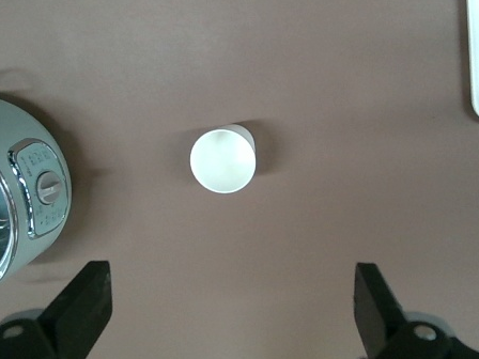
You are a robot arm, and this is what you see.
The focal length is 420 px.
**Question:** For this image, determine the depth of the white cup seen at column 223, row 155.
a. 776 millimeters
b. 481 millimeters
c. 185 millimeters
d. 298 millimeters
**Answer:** b. 481 millimeters

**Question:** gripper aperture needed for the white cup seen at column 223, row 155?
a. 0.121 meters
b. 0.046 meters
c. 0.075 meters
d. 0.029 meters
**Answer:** c. 0.075 meters

